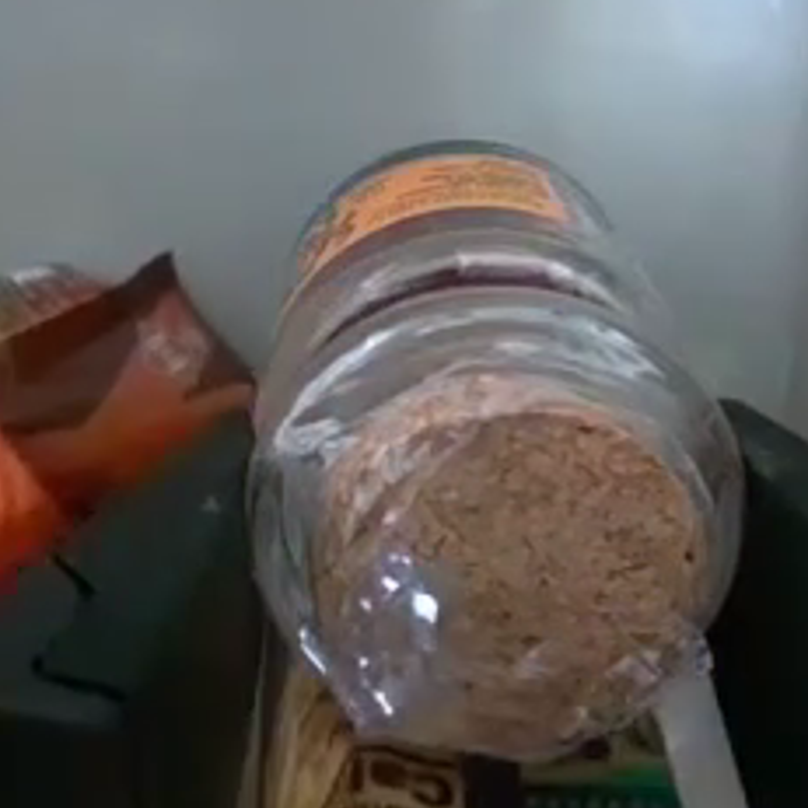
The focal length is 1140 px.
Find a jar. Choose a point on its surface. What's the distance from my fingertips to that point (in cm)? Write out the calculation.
Where the fingertips would meet: at (468, 454), depth ≈ 11.0 cm
Jar: at (498, 459), depth ≈ 7.5 cm
Ahead = object depth − fingertip depth = 7.5 − 11.0 = -3.5 cm
Right of the fingertips ≈ -0.1 cm
Down from the fingertips ≈ -0.6 cm
Straight-line distance = √(ahead² + right² + down²) = √((-3.5)² + (-0.1)² + (-0.6)²) = 3.6 cm
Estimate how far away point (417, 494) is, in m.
0.076
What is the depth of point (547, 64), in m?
0.143
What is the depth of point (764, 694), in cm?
8.2
